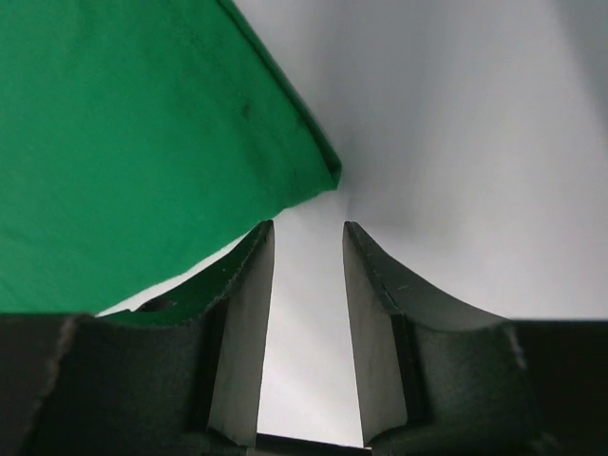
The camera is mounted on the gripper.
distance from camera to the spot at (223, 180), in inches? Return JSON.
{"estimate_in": 7.0}
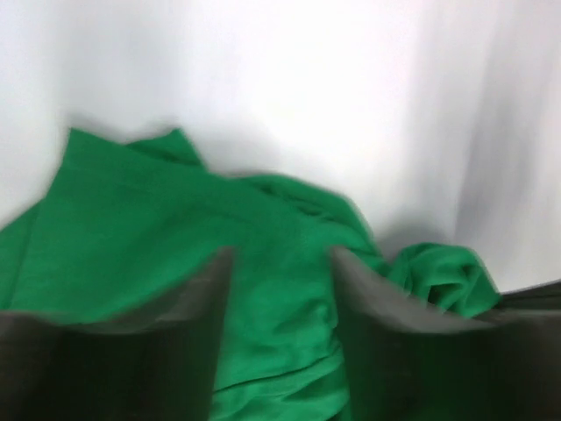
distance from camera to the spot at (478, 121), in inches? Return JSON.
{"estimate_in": 10.7}
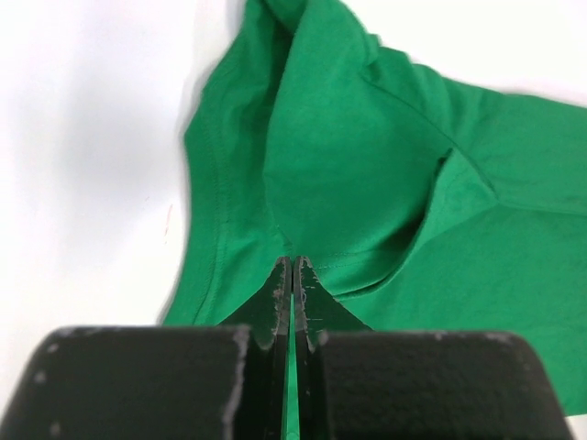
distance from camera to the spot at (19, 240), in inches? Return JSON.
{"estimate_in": 7.6}
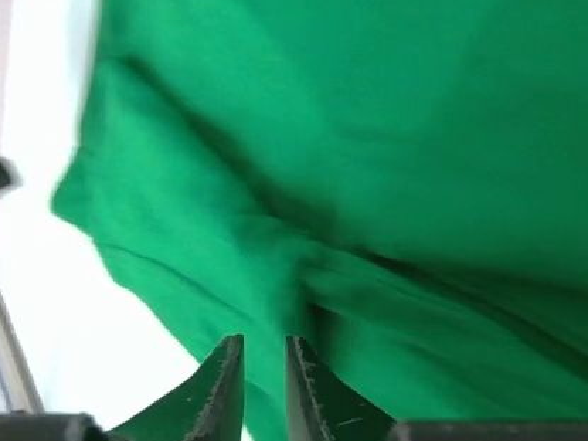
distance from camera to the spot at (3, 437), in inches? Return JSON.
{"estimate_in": 1.3}
